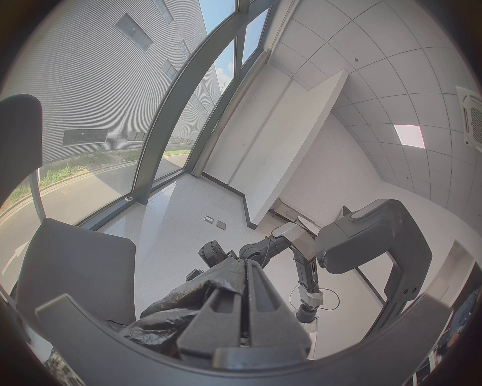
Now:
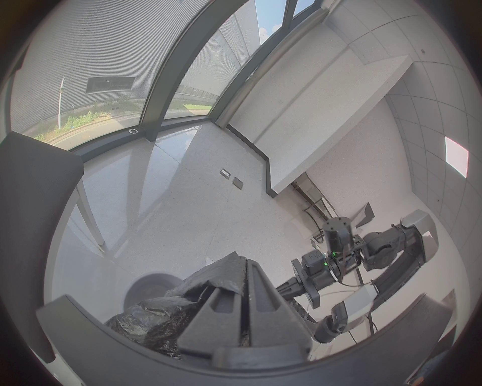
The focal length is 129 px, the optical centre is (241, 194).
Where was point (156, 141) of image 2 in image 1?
[148, 203]
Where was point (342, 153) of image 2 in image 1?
[306, 173]
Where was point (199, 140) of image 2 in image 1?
[181, 193]
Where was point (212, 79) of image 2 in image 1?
[183, 139]
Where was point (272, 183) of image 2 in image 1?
[251, 216]
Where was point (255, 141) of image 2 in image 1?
[229, 182]
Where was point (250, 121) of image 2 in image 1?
[222, 165]
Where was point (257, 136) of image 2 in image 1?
[230, 177]
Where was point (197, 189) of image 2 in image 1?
[190, 238]
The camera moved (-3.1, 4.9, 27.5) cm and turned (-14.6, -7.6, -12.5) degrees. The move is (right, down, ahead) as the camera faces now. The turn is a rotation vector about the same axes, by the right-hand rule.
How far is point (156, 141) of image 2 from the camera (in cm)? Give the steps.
Match in image 1: (148, 203)
Lens distortion: too large to triangulate
Depth: about 92.9 cm
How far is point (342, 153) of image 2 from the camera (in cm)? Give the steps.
Match in image 1: (306, 173)
Lens distortion: too large to triangulate
Depth: about 219.4 cm
